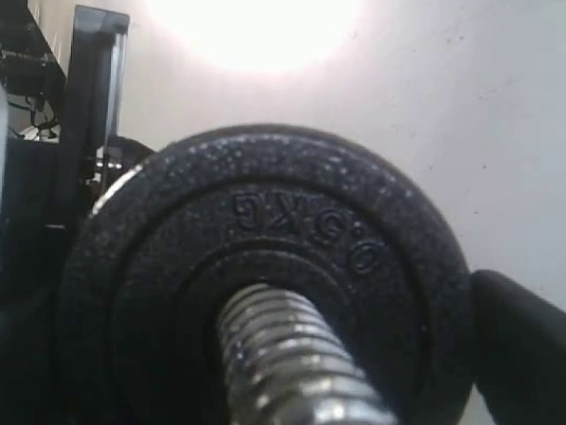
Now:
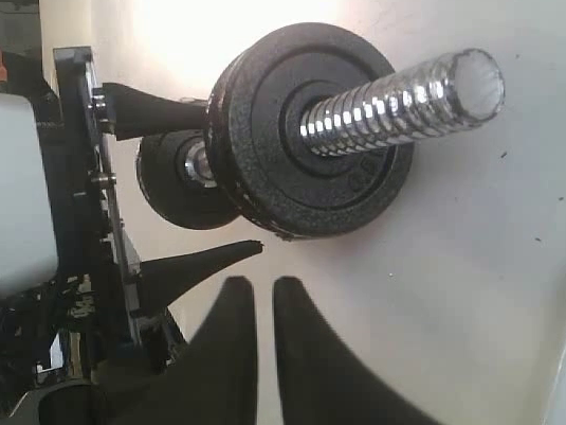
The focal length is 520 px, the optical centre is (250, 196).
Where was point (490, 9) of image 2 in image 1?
out of view
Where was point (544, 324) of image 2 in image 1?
out of view
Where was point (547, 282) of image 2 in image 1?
out of view
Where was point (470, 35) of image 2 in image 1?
out of view
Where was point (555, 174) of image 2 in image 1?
out of view
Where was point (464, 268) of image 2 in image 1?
out of view
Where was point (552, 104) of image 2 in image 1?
out of view
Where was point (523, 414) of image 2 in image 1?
out of view
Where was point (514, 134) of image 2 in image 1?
out of view
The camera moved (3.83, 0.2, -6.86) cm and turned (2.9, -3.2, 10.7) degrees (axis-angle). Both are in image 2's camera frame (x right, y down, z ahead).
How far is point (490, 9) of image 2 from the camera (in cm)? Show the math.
Match in image 1: out of view, so can't triangulate
Depth ≈ 19.2 cm
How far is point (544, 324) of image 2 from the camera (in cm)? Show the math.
Match in image 1: out of view, so can't triangulate
Depth ≈ 17.7 cm
